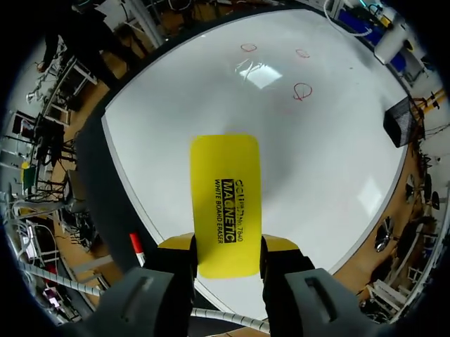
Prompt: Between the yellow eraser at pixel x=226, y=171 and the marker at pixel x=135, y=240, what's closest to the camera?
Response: yellow eraser

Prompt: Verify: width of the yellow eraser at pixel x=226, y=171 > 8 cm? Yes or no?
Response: No.

